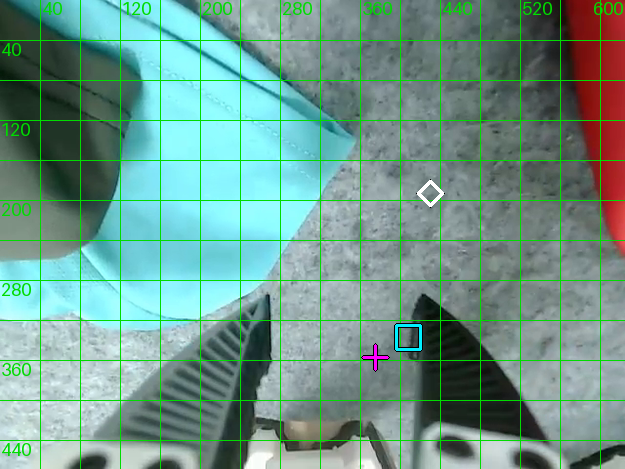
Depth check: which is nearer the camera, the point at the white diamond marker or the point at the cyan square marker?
the point at the white diamond marker
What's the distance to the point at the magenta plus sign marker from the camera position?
about 0.22m
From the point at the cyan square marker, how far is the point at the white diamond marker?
about 0.08m
